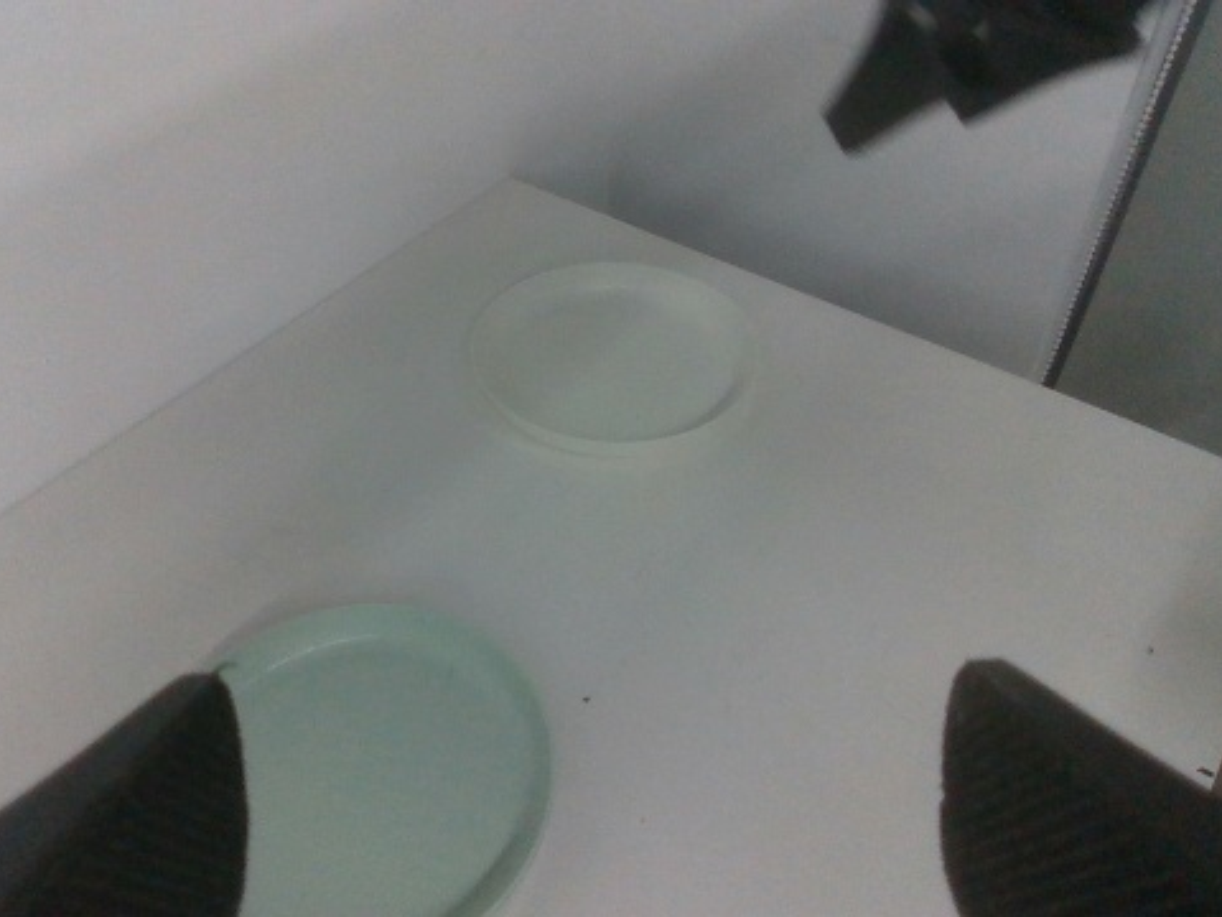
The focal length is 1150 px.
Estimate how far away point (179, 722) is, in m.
0.10
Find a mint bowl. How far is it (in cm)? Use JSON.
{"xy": [378, 790], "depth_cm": 56.8}
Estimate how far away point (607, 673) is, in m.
0.60
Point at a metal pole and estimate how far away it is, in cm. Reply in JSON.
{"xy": [1129, 177], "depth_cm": 79.8}
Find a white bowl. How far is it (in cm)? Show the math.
Pixel: (607, 357)
Endpoints: (469, 354), (747, 354)
Apparent size = 747 - 469 = 278 px
Physical size ~ 18.6 cm
Distance from the camera = focal length * physical size / apparent size = 1150 * 18.6 / 278 = 76.9 cm
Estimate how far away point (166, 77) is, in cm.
65.0
